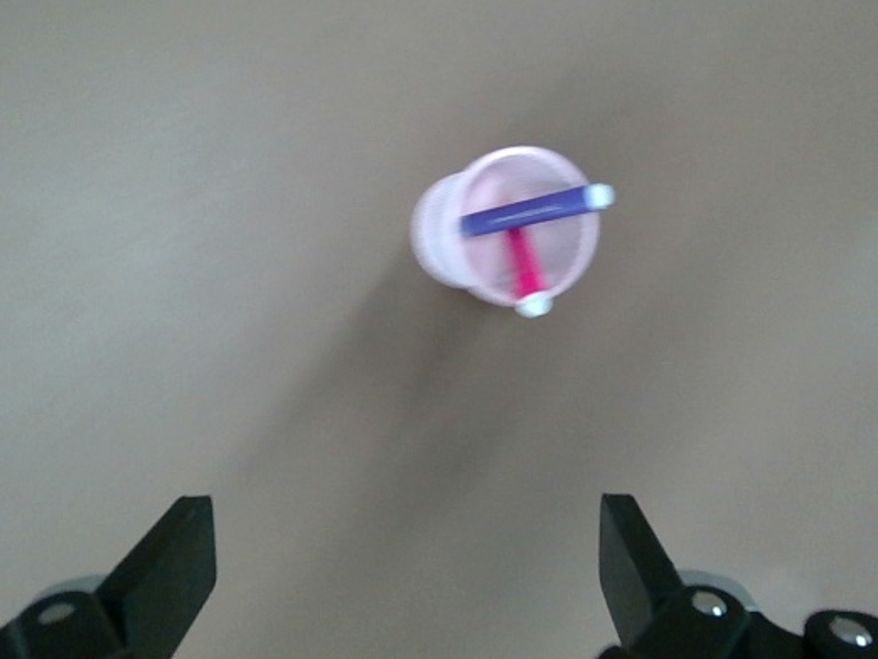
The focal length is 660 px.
### how far left right up down to get on the holder @ (487, 268)
Answer in mm. Format: JSON Positive means right and down.
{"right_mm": 33, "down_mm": -38}

### Tool tip moves 400 millimeters along its heading. Still short of the holder @ (487, 268) afterwards? Format: JSON
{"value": false}

